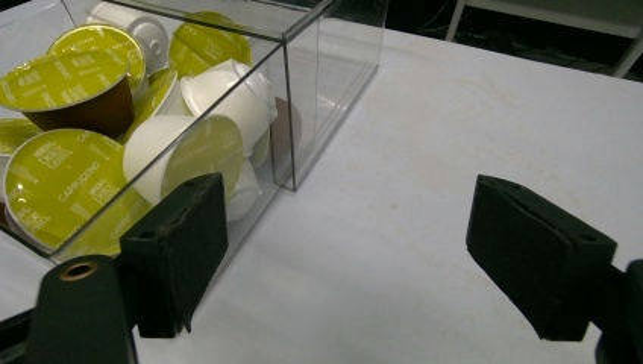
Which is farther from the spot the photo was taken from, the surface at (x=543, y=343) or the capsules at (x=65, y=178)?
The surface at (x=543, y=343)

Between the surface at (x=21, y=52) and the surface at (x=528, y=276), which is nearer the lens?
The surface at (x=528, y=276)

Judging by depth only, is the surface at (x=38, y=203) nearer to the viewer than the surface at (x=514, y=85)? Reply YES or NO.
YES

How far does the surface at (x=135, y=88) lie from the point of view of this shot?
18cm

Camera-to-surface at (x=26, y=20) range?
18cm

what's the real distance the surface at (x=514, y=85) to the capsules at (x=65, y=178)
37cm

